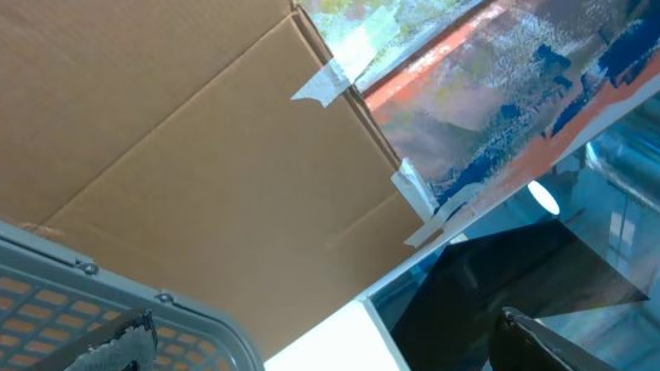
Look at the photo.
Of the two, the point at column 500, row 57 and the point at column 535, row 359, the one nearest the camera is the point at column 535, row 359.
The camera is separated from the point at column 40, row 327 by 390 mm.
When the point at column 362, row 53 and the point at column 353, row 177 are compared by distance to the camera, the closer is the point at column 362, row 53.
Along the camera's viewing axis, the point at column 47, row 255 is 354 mm out.
